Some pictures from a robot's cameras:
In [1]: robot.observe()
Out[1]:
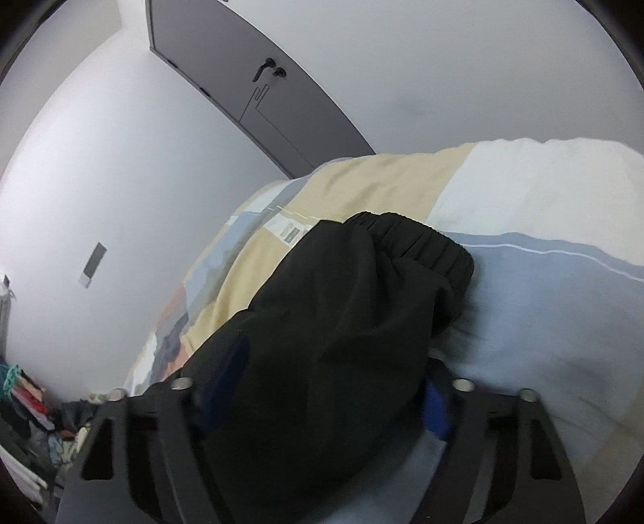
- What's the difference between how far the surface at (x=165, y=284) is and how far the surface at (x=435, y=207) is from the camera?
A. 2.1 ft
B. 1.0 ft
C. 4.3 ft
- C. 4.3 ft
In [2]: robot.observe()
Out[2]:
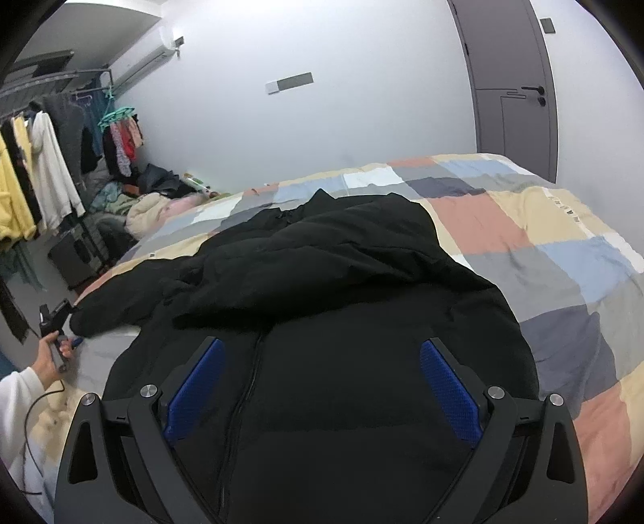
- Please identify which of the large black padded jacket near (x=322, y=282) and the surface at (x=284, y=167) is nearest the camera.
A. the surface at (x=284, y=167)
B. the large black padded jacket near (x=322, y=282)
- B. the large black padded jacket near (x=322, y=282)
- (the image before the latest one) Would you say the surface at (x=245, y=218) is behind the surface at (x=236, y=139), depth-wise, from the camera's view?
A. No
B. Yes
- A. No
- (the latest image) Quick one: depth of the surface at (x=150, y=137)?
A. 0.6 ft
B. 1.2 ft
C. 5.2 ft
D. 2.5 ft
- C. 5.2 ft
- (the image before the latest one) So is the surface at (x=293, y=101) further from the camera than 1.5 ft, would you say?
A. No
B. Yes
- B. Yes
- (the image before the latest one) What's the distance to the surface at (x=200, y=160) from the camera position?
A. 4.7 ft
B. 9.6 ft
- A. 4.7 ft
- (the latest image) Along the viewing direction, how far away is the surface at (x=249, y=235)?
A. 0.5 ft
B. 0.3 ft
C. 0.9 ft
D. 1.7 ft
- D. 1.7 ft
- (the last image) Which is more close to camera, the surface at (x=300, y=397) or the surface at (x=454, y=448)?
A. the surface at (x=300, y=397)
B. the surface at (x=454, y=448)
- B. the surface at (x=454, y=448)
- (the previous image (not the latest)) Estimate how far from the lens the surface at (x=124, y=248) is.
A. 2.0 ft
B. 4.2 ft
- B. 4.2 ft
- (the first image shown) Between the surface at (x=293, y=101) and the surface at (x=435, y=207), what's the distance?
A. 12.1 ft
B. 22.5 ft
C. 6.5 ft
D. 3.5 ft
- D. 3.5 ft
